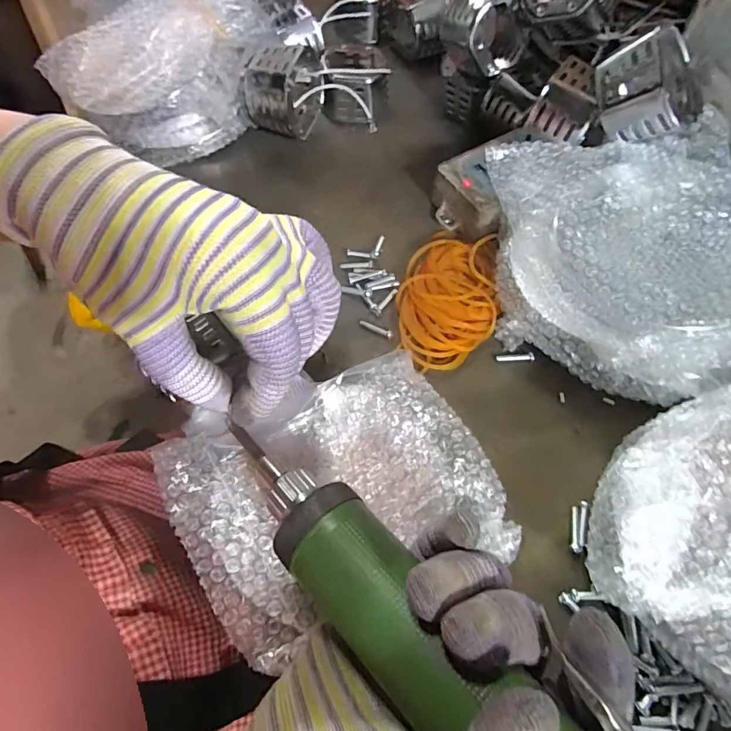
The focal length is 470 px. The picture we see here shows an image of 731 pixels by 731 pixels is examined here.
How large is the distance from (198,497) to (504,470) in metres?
0.16

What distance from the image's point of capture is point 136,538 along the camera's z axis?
1.046 ft

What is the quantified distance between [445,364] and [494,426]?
0.152ft

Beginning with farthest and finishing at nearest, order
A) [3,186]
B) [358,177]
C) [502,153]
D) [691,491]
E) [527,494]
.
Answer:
[358,177] → [502,153] → [527,494] → [691,491] → [3,186]

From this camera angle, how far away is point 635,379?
248mm

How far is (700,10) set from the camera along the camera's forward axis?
28.0cm

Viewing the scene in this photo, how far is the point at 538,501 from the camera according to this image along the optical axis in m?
0.25

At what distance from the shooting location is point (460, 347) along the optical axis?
0.29 m

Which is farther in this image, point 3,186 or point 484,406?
point 484,406

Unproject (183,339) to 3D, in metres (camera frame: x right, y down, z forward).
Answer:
(-0.077, -0.011, 0.199)

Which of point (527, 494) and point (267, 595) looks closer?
point (267, 595)

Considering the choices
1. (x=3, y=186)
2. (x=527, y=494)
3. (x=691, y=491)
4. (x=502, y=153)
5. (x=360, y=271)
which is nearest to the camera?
(x=3, y=186)

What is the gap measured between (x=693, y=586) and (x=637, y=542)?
0.02m

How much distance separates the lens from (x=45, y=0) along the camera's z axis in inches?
21.66

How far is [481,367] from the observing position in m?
0.29

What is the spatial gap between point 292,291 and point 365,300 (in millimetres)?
108

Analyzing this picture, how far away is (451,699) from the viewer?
15.0 cm

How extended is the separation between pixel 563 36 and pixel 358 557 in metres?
0.37

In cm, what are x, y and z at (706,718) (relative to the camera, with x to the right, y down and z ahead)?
(14.8, 15.3, 20.3)

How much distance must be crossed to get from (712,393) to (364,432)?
17.1cm

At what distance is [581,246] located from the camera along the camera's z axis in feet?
0.83

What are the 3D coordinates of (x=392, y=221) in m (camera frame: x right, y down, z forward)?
(0.020, -0.105, 0.342)

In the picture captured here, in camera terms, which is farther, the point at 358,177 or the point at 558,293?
the point at 358,177
